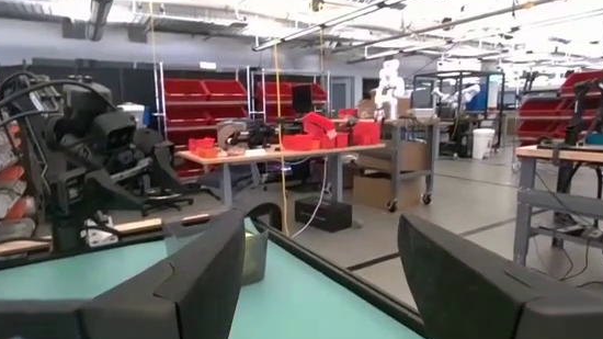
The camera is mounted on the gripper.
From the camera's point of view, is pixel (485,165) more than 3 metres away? yes
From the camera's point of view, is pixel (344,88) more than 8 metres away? no
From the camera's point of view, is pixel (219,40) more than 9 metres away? no
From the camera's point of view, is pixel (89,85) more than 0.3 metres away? yes
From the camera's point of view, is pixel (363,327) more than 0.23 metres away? yes
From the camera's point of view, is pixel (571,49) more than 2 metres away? yes
